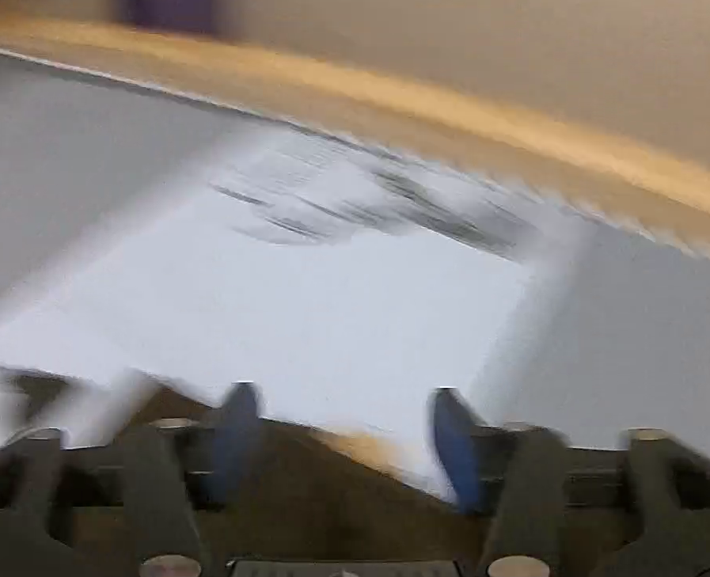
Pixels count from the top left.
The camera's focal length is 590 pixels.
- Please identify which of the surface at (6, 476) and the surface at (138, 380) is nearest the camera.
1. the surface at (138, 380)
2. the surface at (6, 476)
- 2. the surface at (6, 476)
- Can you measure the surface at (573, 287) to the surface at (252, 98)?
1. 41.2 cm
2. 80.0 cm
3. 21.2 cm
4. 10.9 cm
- 1. 41.2 cm
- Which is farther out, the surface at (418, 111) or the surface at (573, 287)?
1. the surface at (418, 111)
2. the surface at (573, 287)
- 1. the surface at (418, 111)
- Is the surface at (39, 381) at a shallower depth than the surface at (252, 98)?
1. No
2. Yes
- 2. Yes
